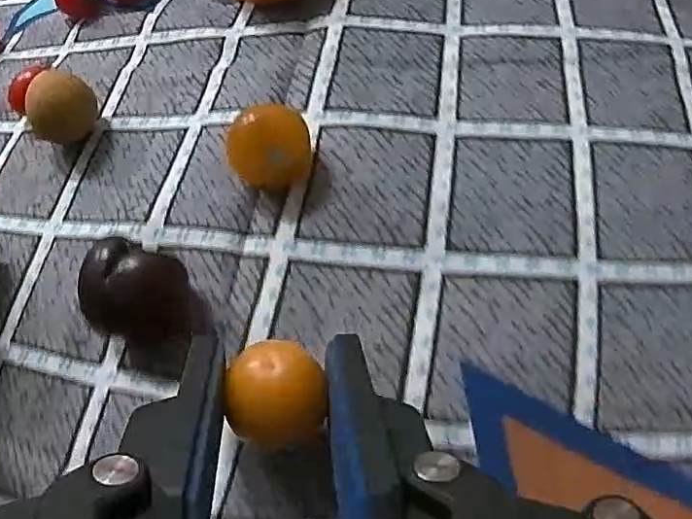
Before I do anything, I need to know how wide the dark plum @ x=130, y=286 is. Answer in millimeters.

29

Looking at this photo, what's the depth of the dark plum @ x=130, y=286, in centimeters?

13.7

